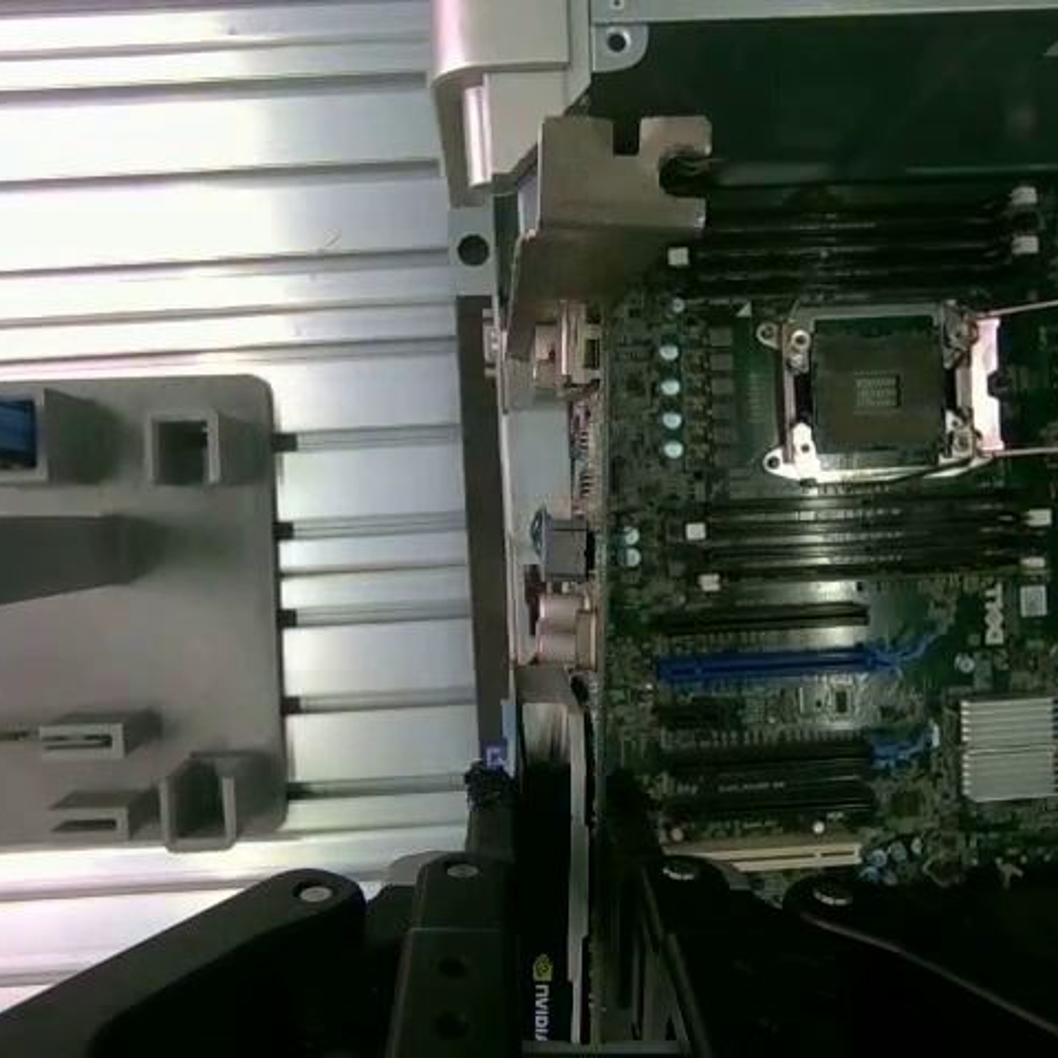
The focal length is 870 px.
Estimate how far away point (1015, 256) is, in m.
0.37
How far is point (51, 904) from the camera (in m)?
0.40
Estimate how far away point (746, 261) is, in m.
0.37
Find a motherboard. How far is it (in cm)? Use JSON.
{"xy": [893, 472], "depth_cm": 37.6}
